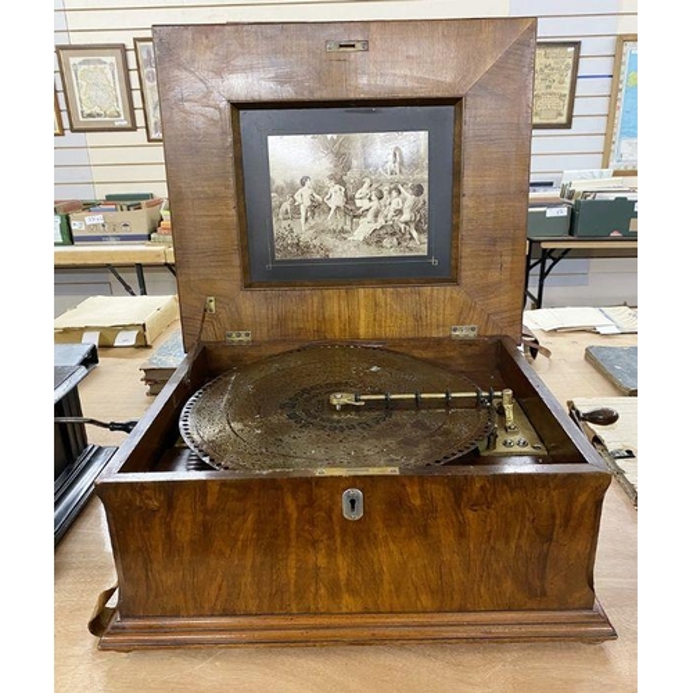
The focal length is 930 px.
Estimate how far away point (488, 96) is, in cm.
120.8
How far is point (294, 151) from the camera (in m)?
1.243
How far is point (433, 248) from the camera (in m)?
1.279
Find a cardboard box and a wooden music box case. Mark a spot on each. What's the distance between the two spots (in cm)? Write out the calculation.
Cardboard box: pixel (117, 320), depth ≈ 167.7 cm
Wooden music box case: pixel (354, 356), depth ≈ 124.0 cm
Gap across the image ≈ 42.9 cm
Depth gap = 167.7 - 124.0 = 43.7 cm
Total distance = √(gap across the image² + depth gap²) = √(42.9² + 43.7²) = 61.2 cm
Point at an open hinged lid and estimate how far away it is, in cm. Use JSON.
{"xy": [319, 160], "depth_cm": 124.8}
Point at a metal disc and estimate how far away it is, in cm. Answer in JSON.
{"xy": [313, 426], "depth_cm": 106.9}
